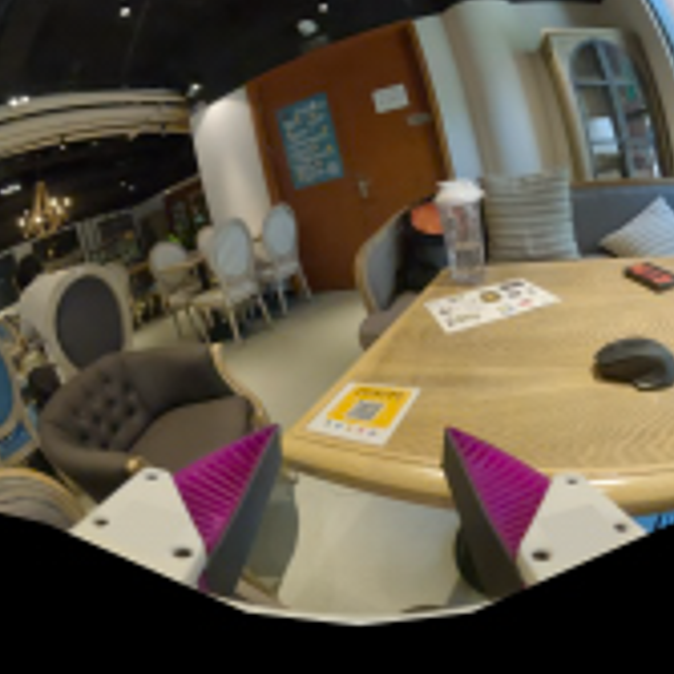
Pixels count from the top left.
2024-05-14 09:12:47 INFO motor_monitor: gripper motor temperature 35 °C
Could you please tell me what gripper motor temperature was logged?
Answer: 35 °C
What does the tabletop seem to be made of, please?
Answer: Wood
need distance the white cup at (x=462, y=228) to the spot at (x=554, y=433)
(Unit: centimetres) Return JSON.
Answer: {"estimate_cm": 48.4}
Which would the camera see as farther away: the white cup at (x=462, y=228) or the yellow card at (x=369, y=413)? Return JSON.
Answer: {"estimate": "white cup"}
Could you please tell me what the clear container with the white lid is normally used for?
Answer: Holding drinks
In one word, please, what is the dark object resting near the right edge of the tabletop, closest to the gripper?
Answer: Mouse
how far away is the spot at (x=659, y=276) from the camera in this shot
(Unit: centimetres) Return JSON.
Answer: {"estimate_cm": 42.8}
